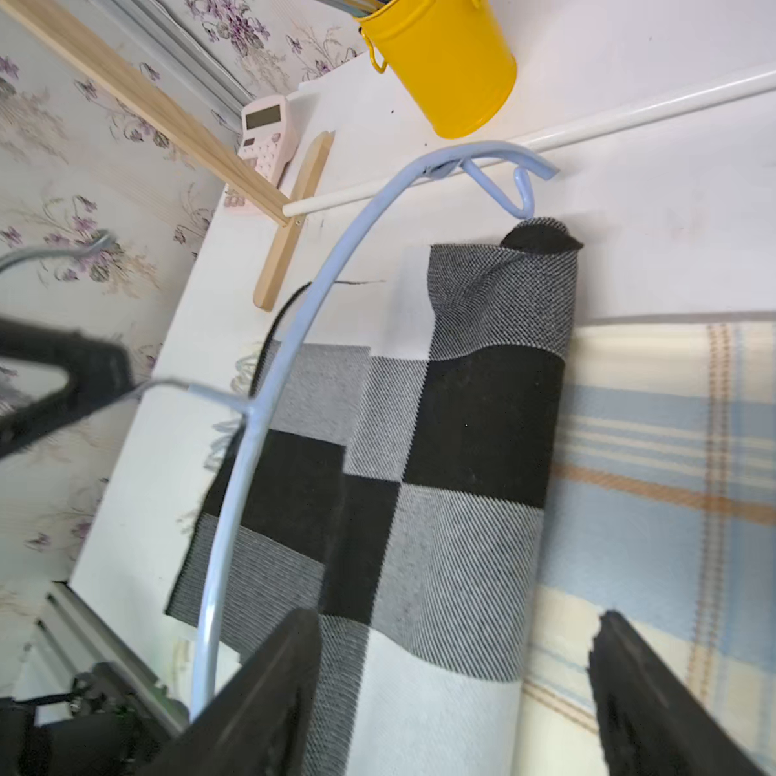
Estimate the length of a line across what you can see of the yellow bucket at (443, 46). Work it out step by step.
Physical size ≈ 8.9 cm
Edge pixels: (400, 80), (501, 35)
Size in pixels = sqrt((501 - 400)^2 + (80 - 35)^2) = 111 px
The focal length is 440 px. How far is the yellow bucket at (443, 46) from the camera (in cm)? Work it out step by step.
Depth = focal length * physical size / size in pixels = 440 * 8.9 / 111 = 35.3 cm
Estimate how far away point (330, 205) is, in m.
0.485
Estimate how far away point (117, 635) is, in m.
0.461
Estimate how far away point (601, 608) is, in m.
0.207
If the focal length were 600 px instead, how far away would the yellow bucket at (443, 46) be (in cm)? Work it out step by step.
Depth = focal length * physical size / size in pixels = 600 * 8.9 / 111 = 48.1 cm
